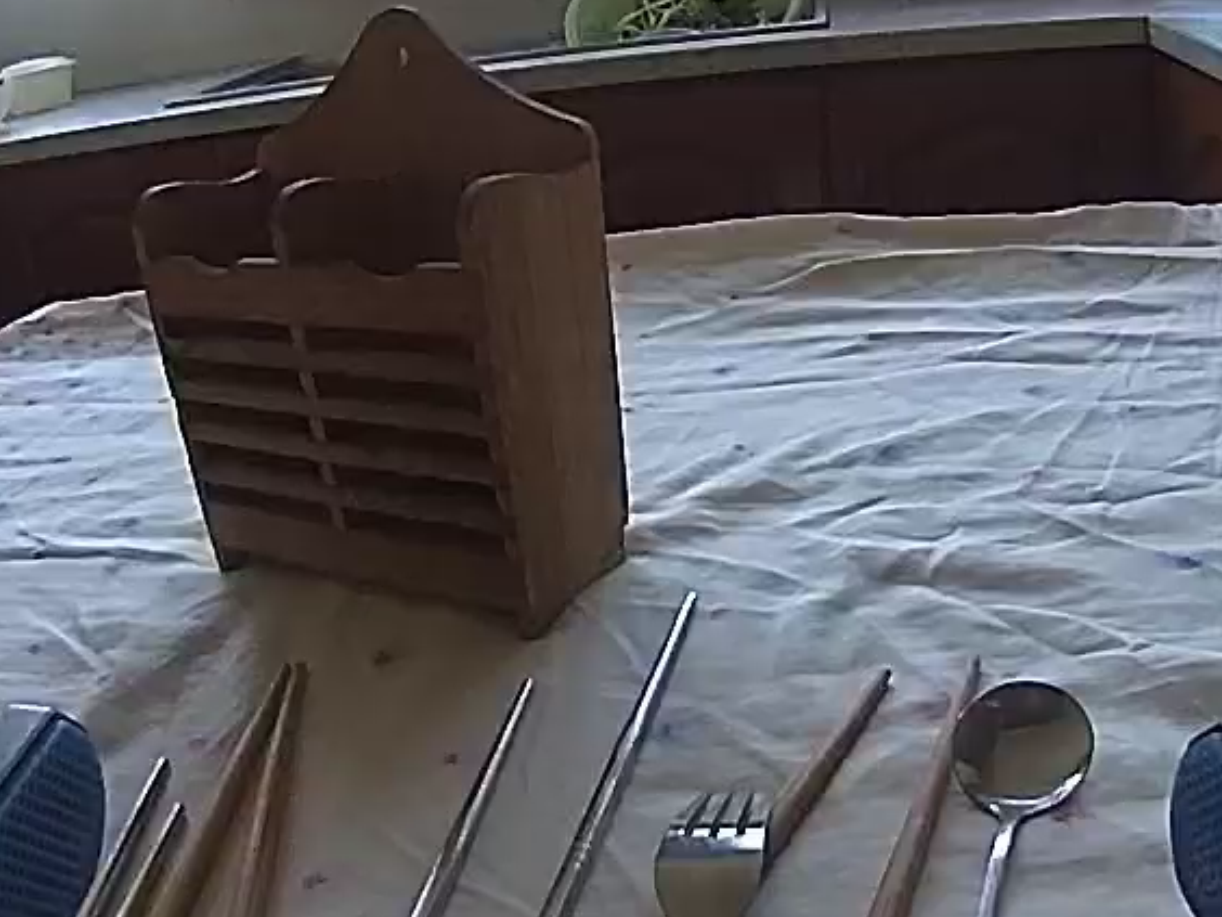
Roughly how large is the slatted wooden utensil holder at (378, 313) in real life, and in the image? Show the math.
Physical span: about 18.9 cm
Opposite edges: (353, 46), (403, 587)
Span in the image = sqrt((403 - 353)^2 + (587 - 46)^2) = 543 px
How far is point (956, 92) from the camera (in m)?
1.40
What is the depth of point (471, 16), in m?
2.00
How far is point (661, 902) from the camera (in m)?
0.28
